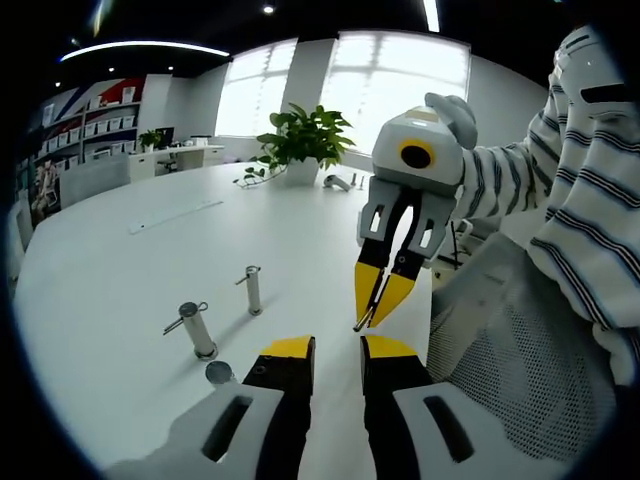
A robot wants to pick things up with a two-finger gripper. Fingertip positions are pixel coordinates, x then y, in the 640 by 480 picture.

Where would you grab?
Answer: [[228, 285], [276, 295]]

